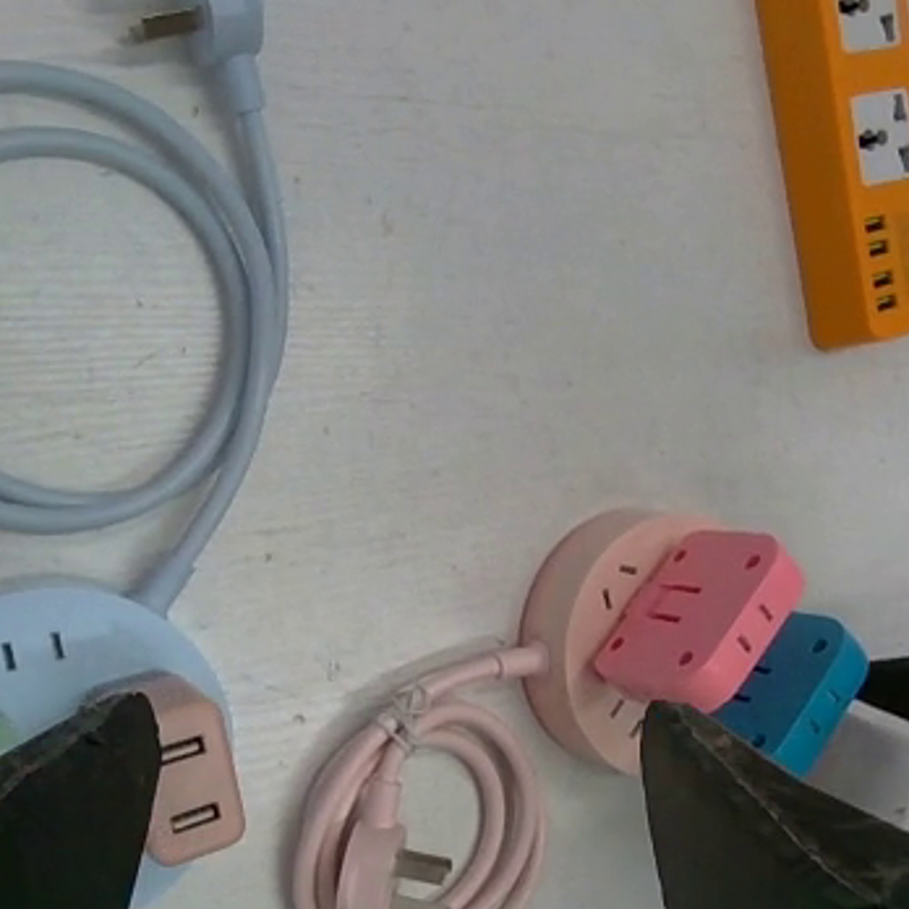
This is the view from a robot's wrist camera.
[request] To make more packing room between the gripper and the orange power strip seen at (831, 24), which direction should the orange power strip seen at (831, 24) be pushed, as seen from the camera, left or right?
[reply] right
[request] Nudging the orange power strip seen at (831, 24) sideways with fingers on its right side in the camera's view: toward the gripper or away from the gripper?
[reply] toward the gripper
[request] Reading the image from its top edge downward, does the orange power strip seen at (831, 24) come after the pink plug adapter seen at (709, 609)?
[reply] no
